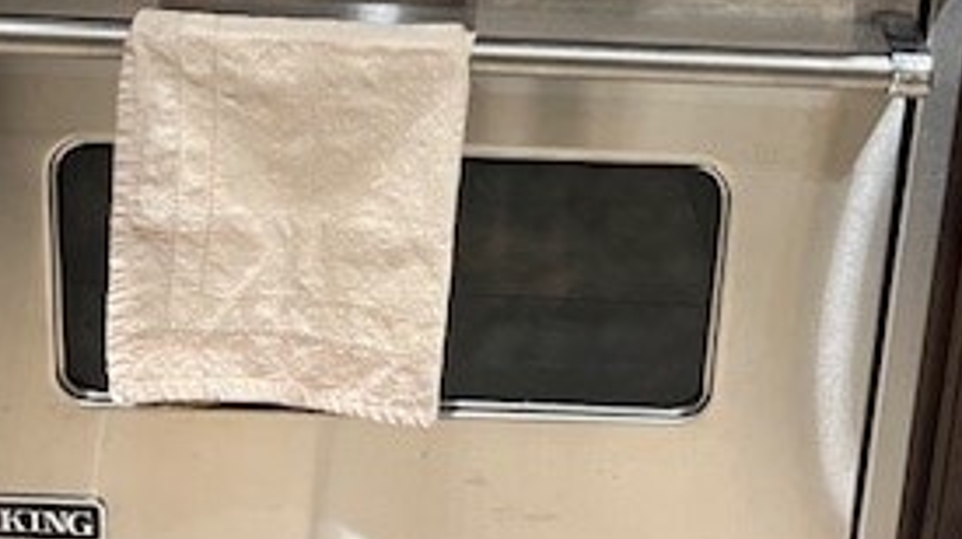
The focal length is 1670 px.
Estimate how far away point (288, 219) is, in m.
1.08
